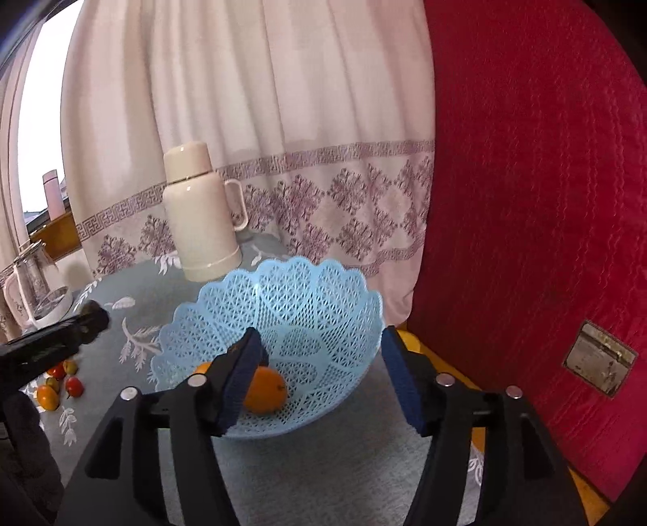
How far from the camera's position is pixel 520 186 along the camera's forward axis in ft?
1.878

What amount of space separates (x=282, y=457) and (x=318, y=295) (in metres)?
0.176

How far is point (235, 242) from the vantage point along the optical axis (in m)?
0.447

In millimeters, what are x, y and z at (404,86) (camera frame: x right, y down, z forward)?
(313, -674, 715)

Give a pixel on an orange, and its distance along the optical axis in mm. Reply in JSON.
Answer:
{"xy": [265, 391], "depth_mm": 166}

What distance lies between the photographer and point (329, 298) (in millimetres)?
269

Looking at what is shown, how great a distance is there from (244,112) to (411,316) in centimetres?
110.5

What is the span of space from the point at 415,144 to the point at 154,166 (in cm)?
87.7

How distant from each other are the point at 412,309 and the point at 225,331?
1.049m

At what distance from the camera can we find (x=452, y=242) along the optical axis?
2.905ft

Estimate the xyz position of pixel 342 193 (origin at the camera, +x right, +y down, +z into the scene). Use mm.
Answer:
(66, -227, 747)

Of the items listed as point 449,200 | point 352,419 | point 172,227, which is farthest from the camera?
point 449,200

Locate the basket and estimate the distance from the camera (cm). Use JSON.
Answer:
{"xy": [283, 308], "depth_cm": 28.9}

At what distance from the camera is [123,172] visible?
0.470m

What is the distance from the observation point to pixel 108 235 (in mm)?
498

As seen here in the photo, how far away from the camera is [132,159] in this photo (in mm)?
468

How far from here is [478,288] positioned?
0.791 m

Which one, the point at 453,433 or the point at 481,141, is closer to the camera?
the point at 453,433

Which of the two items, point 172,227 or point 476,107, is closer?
point 172,227
